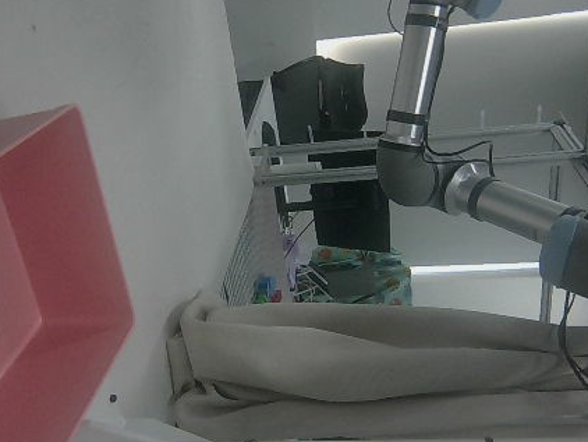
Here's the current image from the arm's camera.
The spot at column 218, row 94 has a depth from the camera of 152 cm.
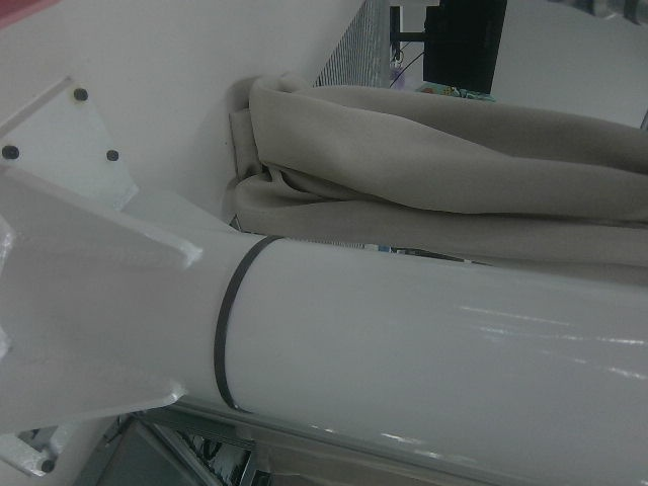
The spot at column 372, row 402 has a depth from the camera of 26 cm.
